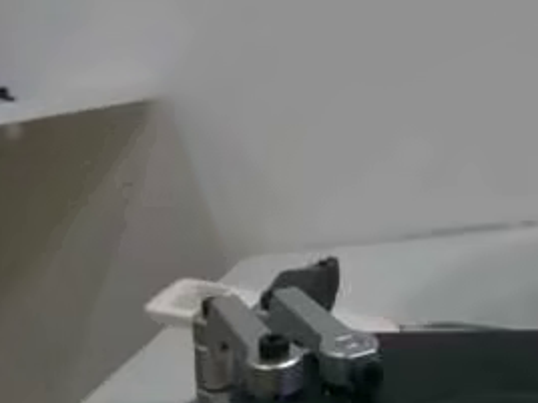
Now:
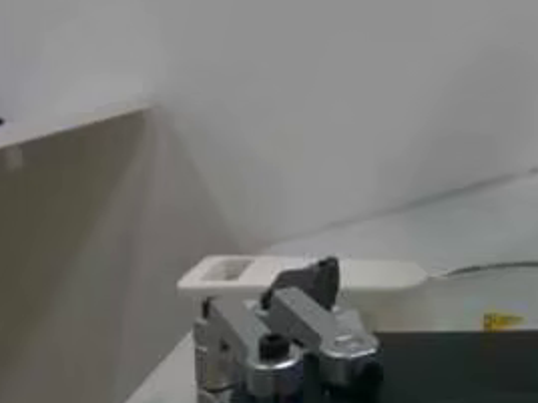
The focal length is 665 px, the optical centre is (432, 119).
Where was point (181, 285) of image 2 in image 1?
[149, 308]
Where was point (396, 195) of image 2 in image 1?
[387, 225]
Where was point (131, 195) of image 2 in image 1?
[123, 181]
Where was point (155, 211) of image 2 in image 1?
[145, 201]
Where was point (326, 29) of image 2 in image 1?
[343, 48]
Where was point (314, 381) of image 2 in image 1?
on the gripper
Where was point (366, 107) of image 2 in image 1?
[371, 132]
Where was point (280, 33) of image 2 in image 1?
[297, 45]
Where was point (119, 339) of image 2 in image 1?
[88, 323]
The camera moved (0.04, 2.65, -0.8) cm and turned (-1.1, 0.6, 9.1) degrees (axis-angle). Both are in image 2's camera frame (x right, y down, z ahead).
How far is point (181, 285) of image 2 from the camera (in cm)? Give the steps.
Match in image 1: (149, 308)
Lens distortion: small
Without the rotation = (149, 308) rotated by (1.1, -0.6, -9.1) degrees = (175, 338)
Shift in y = 338 - 285 = 53 px
Pixels from centre = 338 - 119 = 219 px
Depth = (focal length * move down - pixels from centre * move ahead) / shift = (665 * 2.65 - 219 * (-0.8)) / 53 = (1762.25 - (-175.2)) / 53 = 1937.45 / 53 = 36.6 cm
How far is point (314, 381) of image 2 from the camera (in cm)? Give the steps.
Match in image 1: it moves with the camera, so can't triangulate
Depth ≈ 16.1 cm
